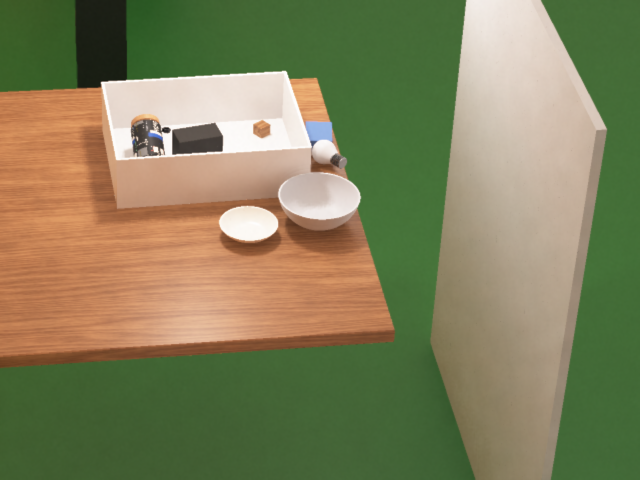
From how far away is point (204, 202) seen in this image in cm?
403.8

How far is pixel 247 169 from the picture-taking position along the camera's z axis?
13.155 feet

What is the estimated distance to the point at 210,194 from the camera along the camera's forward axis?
4.029 m

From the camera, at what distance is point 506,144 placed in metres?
4.140

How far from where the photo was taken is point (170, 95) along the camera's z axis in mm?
4218

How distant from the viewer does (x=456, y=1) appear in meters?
6.452

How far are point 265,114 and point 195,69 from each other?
1.767m

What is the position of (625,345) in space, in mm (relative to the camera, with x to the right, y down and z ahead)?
(785, 271, 5028)

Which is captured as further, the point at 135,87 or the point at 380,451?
the point at 380,451

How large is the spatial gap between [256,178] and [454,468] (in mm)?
998

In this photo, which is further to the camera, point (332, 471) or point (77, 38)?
point (77, 38)

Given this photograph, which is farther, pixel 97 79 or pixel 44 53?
pixel 44 53

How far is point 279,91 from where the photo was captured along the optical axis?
4265mm

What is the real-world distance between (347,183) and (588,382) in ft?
3.845

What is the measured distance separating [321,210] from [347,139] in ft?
5.693

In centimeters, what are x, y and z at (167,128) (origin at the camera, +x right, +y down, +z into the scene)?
(-32.2, -23.6, 413.4)

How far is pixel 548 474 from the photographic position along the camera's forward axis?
4011 mm

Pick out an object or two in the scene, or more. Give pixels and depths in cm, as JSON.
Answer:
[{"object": "bowl", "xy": [319, 200], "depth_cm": 404.5}, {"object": "block", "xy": [261, 129], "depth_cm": 422.3}]
